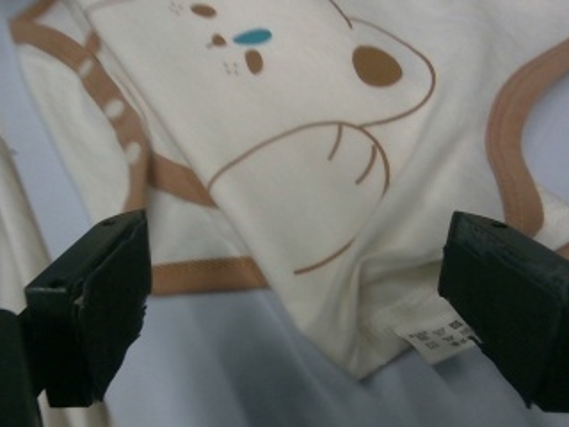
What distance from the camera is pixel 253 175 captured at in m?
0.14

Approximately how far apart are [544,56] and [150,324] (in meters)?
0.18

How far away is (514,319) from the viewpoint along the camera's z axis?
74 millimetres

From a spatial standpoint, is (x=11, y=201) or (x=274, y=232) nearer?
(x=274, y=232)

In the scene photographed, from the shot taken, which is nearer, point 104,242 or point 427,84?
point 104,242

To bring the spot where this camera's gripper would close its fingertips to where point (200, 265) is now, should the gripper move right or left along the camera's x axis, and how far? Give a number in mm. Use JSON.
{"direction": "left", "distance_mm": 30}

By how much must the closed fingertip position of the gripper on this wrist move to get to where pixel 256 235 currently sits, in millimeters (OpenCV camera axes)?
(-11, 1, 22)

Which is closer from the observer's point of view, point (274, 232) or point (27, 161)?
point (274, 232)

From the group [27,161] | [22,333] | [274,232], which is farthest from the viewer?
[27,161]

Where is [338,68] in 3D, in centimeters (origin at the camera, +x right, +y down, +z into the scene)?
(2.2, -6.1, 16.3)

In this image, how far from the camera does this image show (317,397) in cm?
11.5

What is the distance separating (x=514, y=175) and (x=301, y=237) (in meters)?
0.07

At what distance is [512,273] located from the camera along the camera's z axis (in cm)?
7.5

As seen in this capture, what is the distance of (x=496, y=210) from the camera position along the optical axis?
0.13 m

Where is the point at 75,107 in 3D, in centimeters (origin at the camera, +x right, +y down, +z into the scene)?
(-9.2, -4.6, 16.3)

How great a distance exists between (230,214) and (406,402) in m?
0.08

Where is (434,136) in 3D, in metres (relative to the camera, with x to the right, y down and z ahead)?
(0.055, -0.029, 0.147)

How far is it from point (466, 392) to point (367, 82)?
114 mm

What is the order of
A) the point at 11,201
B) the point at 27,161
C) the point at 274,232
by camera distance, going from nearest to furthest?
the point at 274,232 < the point at 27,161 < the point at 11,201

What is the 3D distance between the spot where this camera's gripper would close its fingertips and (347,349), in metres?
0.04

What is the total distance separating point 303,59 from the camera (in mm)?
165

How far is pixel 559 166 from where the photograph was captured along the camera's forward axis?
142 mm

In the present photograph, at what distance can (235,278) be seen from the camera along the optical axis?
0.13 m

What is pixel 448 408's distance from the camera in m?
0.11

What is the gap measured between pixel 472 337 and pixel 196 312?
8.4 centimetres

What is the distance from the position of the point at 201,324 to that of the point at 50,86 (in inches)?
5.18

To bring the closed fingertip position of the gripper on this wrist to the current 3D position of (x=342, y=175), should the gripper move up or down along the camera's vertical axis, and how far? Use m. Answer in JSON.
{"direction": "up", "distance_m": 0.020}
